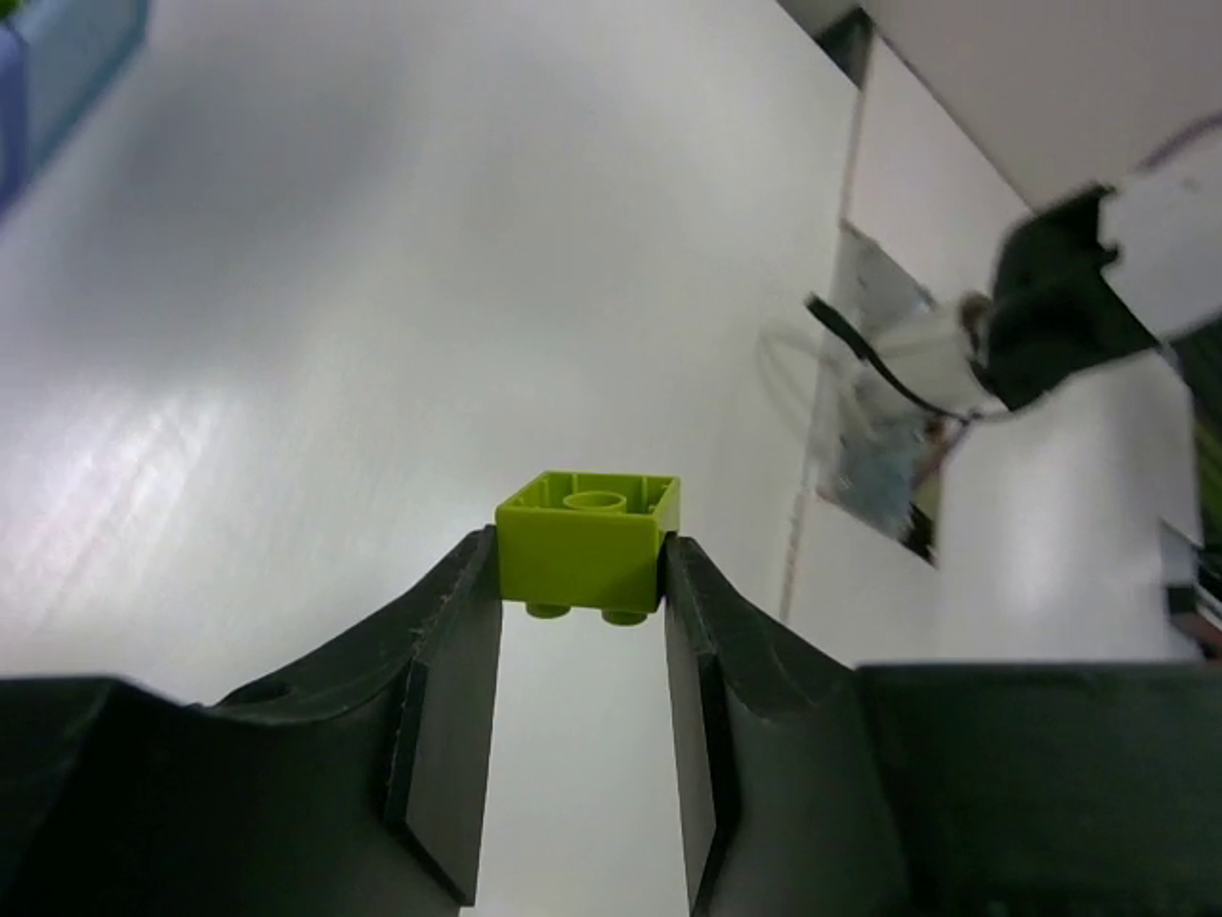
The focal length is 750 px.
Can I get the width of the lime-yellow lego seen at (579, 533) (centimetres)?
about 3.0 cm
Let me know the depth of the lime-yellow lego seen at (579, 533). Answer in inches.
about 5.5 in
